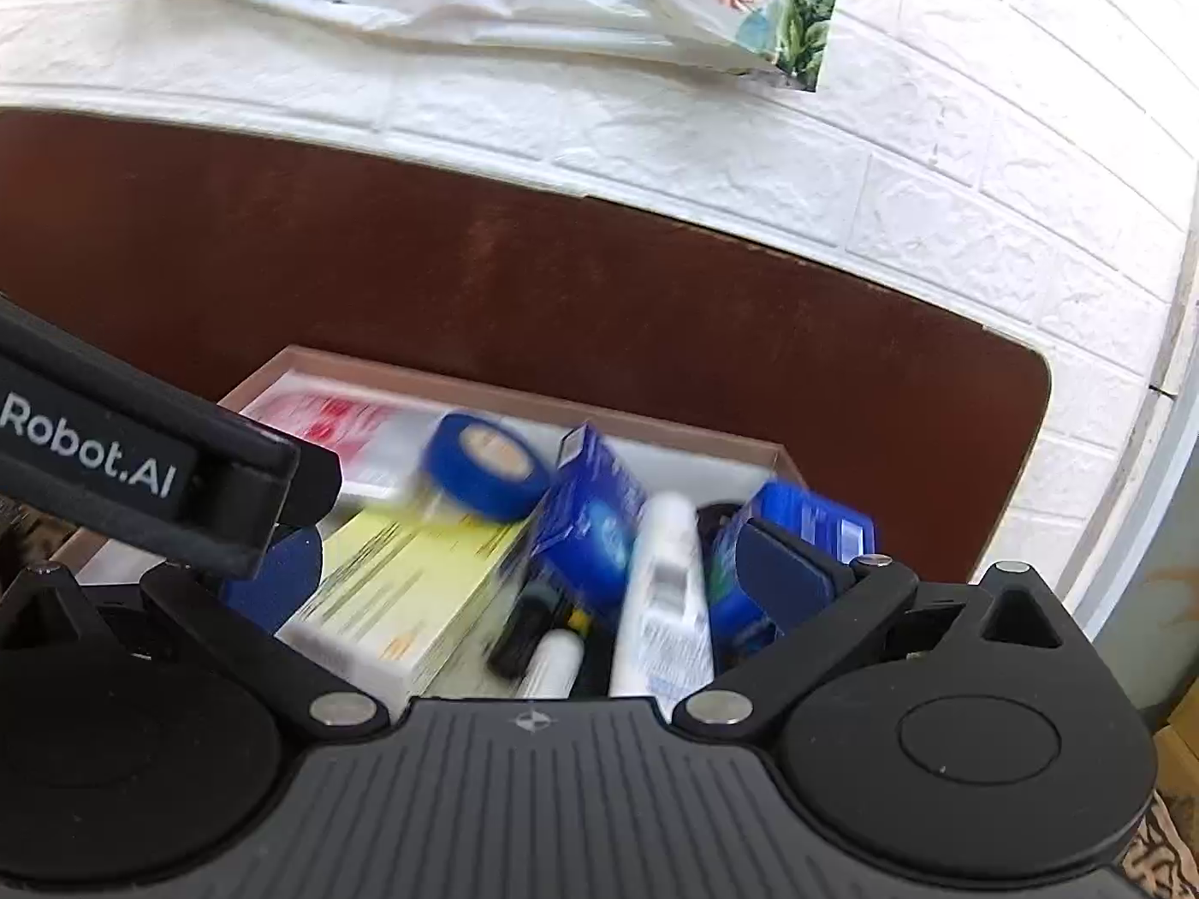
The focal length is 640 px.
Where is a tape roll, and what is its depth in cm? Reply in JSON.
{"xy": [478, 461], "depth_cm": 27.2}
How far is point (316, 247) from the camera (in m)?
0.352
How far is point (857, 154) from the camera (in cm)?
35.7
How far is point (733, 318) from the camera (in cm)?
35.2
